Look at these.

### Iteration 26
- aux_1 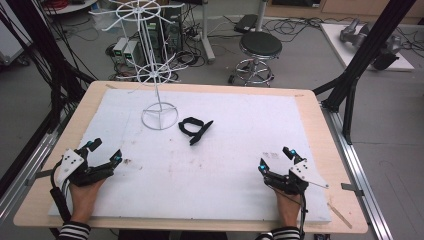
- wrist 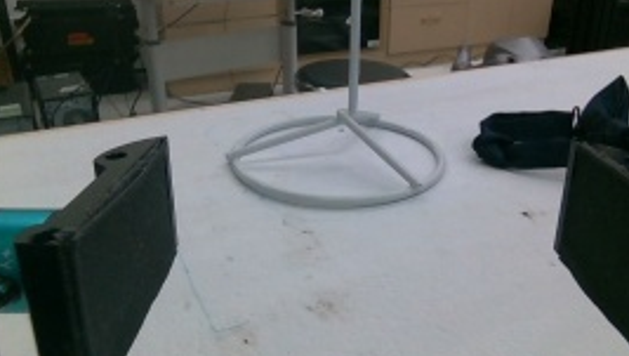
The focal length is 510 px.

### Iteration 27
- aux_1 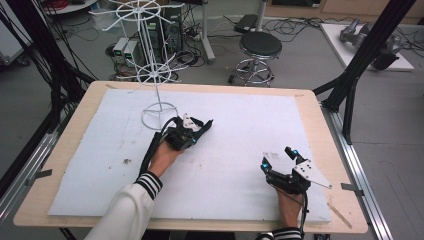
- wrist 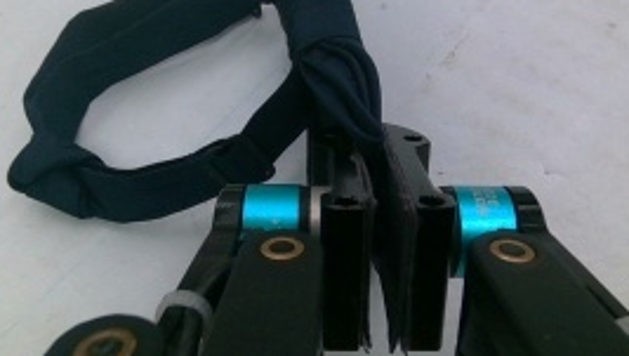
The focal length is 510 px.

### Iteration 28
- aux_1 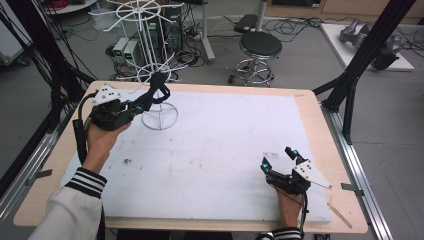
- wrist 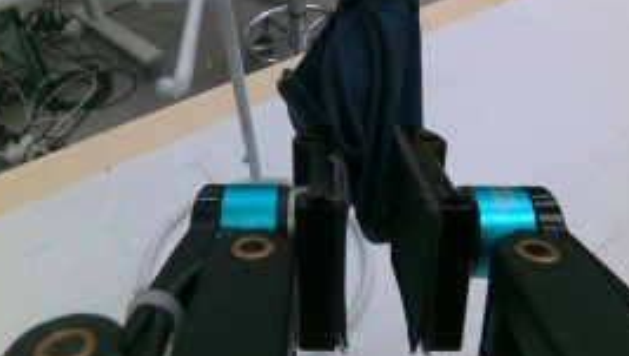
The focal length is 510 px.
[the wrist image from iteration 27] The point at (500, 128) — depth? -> ~0.5 ft.
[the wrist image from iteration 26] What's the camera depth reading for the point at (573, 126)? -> ~1.2 ft.
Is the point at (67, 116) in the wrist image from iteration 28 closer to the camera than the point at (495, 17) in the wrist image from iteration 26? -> Yes.
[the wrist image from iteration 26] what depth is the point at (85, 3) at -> ~7.9 ft.
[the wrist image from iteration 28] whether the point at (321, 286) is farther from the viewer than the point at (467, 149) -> No.
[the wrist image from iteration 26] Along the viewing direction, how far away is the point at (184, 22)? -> ~8.0 ft.
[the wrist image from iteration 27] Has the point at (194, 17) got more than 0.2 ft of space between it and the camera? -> Yes.
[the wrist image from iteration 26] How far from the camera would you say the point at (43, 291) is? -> ~0.2 ft.
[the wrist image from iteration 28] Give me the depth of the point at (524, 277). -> ~0.2 ft.
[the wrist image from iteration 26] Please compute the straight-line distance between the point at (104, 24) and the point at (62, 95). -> ~3.7 ft.
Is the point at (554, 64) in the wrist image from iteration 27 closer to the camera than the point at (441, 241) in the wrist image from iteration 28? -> No.
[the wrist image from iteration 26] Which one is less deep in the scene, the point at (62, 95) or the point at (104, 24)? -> The point at (62, 95).
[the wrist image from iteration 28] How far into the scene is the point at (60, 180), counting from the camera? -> ~1.3 ft.
